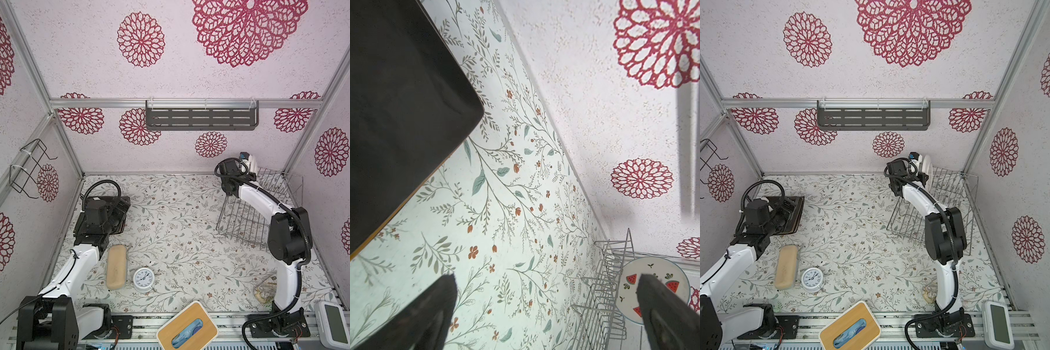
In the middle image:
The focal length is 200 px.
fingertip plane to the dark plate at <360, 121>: 8.8 cm.
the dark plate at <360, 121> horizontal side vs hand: Left.
